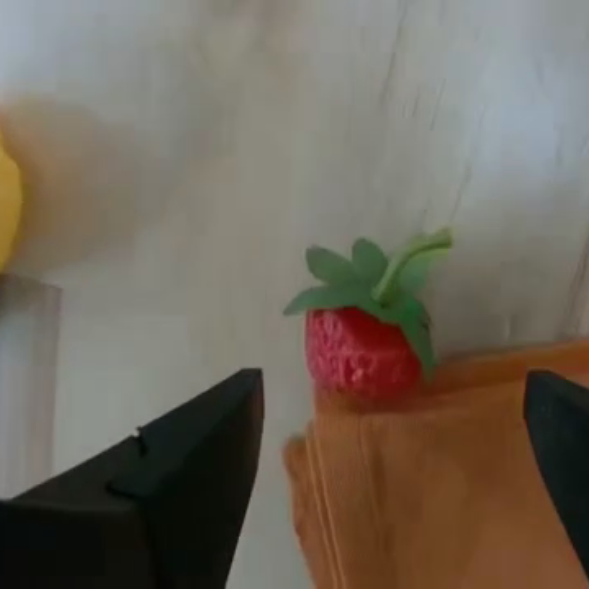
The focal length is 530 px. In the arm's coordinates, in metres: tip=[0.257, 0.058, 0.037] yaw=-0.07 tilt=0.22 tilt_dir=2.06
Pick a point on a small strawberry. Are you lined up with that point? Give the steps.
Small strawberry: pixel (364, 324)
Going straight down, the gripper lands at: (398, 375)
Offset right in the image ≈ -0.008 m
Offset up in the image ≈ 0.011 m
Image right, in the arm's axes = (cos(yaw), sin(yaw)) = (cos(-0.07), sin(-0.07)) = (0.998, -0.070)
Image up, in the arm's axes = (-sin(yaw), cos(yaw)) = (0.070, 0.998)
Move = offset right * image right + offset up * image up = -0.008 * (0.998, -0.070) + 0.011 * (0.070, 0.998) = (-0.007, 0.012) m
Goal = tip + move = (0.257, 0.058) + (-0.007, 0.012) = (0.250, 0.070) m
Distance to move = sqrt((-0.007)^2 + 0.012^2) = 0.014 m
Lined up (within 0.02 m)? 0.014 < 0.02, so yes
